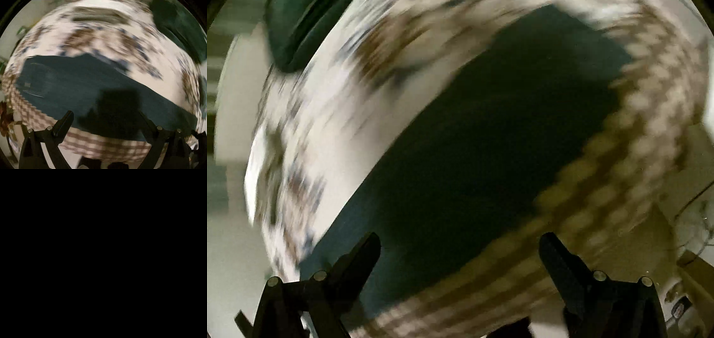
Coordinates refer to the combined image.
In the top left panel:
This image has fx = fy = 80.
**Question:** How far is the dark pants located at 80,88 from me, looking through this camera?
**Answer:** 20.1 cm

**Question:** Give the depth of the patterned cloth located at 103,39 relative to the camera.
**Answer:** 26.2 cm

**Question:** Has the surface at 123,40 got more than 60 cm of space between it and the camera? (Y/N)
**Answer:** N

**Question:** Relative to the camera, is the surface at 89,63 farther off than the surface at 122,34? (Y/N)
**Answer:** N

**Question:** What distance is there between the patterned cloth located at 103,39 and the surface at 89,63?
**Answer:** 12.8 cm

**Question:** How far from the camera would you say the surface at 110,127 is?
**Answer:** 18.2 cm

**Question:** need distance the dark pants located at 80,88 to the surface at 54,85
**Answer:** 8.0 cm

